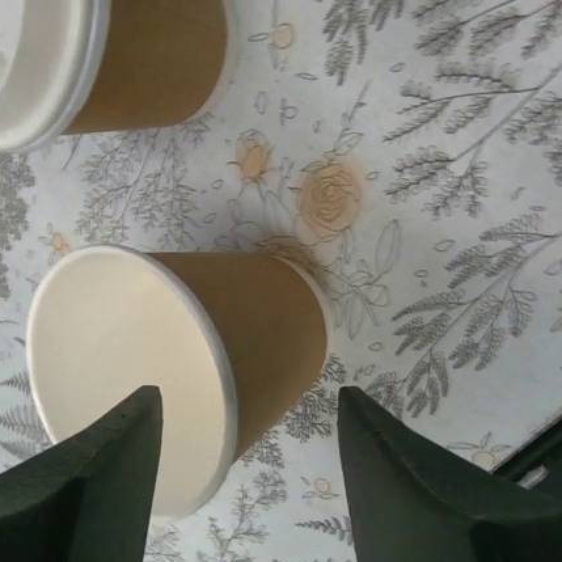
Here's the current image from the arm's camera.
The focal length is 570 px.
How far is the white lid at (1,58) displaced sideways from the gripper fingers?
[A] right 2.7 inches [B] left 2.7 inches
[B]

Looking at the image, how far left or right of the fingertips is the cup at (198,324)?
left 0.6 inches

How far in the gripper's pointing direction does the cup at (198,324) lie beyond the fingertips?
0.5 inches

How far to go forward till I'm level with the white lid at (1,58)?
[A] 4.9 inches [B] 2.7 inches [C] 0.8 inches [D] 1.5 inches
[B]

